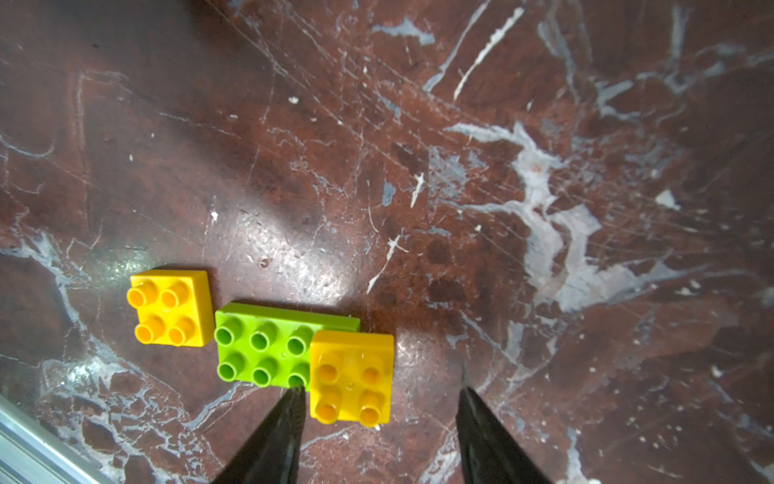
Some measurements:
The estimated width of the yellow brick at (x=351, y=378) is 3.0 centimetres.
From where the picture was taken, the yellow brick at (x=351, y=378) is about 10.2 centimetres away.
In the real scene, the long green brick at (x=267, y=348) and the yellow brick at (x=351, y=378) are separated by 4.0 centimetres, point to point.
